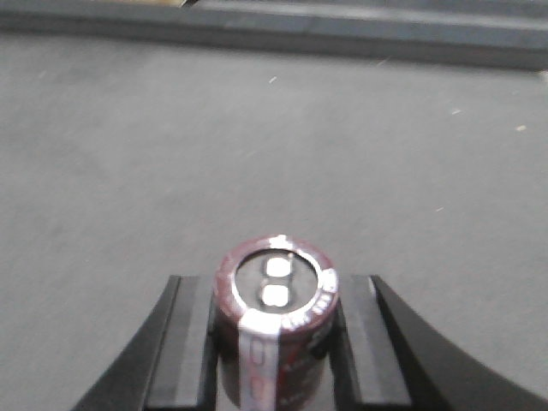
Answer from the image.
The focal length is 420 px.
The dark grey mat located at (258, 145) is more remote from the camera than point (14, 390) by 252 millimeters.
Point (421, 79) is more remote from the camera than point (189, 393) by 665 millimeters.
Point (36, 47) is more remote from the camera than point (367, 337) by 728 millimeters.
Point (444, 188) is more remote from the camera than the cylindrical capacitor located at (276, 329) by 435 millimeters.
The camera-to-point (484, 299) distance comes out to 411 millimeters.
